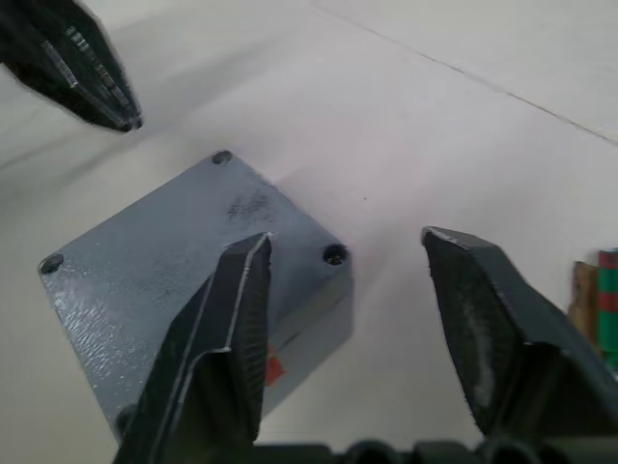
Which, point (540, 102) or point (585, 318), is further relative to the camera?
point (540, 102)

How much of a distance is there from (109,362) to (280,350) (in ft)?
0.156

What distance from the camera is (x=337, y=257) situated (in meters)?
0.116

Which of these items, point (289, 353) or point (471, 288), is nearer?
point (471, 288)

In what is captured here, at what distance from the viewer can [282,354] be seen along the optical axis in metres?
0.115

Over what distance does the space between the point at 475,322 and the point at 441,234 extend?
29 mm

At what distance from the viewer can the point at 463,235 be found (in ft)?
0.309

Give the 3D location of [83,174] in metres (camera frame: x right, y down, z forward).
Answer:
(-0.145, -0.036, 0.240)

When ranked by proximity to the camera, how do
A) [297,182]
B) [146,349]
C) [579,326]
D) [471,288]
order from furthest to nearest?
[297,182] > [579,326] > [146,349] > [471,288]

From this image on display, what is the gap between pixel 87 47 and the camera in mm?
135

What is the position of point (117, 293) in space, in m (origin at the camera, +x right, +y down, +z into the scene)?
(-0.059, 0.019, 0.114)

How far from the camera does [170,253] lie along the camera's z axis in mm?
121

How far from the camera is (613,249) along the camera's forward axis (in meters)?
0.169

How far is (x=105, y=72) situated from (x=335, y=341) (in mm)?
134

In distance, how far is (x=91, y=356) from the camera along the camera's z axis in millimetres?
104

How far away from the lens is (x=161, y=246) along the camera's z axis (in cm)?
12.3

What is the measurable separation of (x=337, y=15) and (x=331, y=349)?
0.296 meters

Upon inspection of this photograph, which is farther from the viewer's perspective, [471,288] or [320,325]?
[320,325]

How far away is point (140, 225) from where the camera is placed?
0.129 metres

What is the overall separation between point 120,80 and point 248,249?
101 mm

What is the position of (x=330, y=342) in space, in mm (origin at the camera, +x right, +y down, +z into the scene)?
(8, 42, 139)

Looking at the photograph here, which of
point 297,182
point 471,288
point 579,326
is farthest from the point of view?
point 297,182
